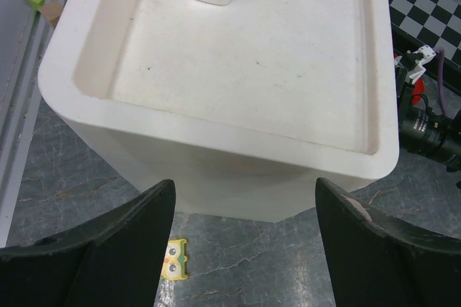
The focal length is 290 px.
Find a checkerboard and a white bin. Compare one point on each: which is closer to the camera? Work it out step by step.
Checkerboard: at (428, 16), depth: about 51.9 cm
White bin: at (230, 99), depth: about 17.8 cm
Compare the depths: 17.8 < 51.9
Closer: white bin
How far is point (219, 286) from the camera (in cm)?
35.8
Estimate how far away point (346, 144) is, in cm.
17.9
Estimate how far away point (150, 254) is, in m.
0.11
